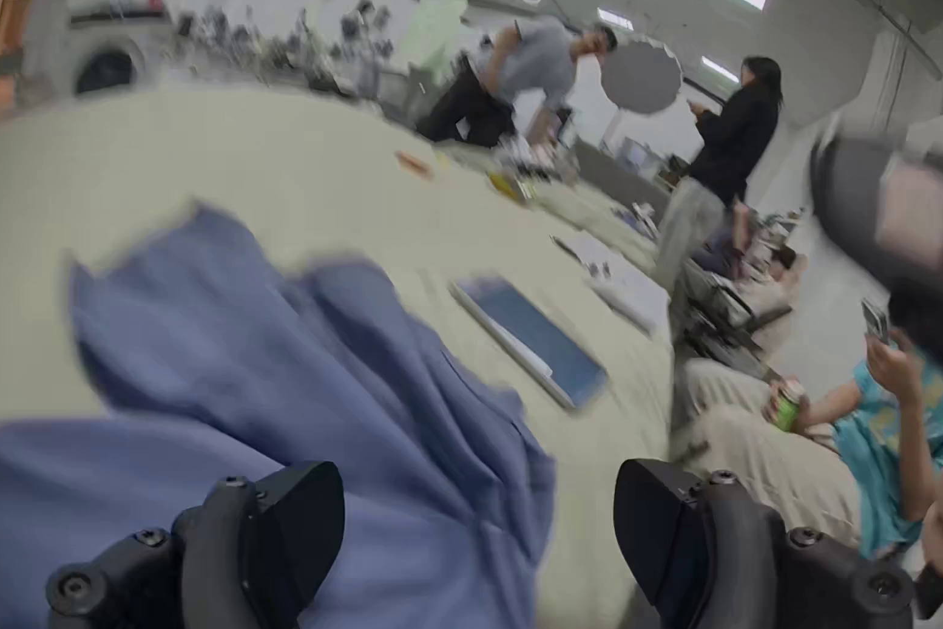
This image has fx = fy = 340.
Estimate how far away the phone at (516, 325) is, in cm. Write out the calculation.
Actual size: about 15.6 cm
Opposite edges: (466, 280), (593, 396)
Size in the image = sqrt((593 - 466)^2 + (396 - 280)^2) = 172 px
Distance from the camera = focal length * actual size / size in the image = 340 * 15.6 / 172 = 30.8 cm
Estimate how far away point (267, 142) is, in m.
0.432
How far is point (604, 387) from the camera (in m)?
0.300
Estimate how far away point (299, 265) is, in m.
0.256
